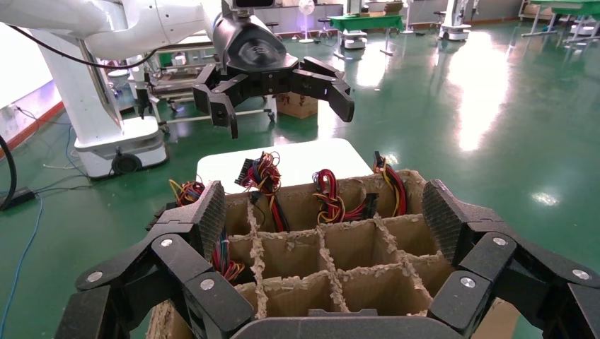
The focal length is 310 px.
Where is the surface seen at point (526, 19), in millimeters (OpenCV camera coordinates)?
(5442, -3744, 7434)

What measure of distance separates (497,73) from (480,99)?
123.9cm

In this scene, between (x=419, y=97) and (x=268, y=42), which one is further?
(x=419, y=97)

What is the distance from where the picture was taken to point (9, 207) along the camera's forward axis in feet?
7.53

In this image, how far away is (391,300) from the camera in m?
0.41

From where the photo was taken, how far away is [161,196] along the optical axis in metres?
2.32

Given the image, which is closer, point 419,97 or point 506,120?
point 506,120

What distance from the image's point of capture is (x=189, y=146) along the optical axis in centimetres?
296.3

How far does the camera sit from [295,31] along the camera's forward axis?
22.533 feet

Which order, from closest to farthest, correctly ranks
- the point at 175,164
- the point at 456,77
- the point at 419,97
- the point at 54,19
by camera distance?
the point at 54,19, the point at 175,164, the point at 419,97, the point at 456,77

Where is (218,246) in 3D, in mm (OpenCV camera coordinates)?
(-116, 103, 430)

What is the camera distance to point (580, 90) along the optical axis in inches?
155.25

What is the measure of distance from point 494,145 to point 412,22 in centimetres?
521.0

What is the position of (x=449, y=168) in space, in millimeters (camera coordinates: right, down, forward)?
(1227, -37, 2563)

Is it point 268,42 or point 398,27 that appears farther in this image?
point 398,27

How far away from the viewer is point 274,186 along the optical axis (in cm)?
50.0

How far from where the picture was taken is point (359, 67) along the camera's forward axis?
16.743 feet

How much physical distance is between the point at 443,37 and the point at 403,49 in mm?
1372

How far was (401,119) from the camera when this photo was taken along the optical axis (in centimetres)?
338.6

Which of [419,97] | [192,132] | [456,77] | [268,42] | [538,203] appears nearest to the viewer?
[268,42]

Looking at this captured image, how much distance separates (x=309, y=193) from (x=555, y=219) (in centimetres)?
226.0

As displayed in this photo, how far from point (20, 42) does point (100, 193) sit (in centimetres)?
278.3

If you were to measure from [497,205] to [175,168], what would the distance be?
2533 millimetres
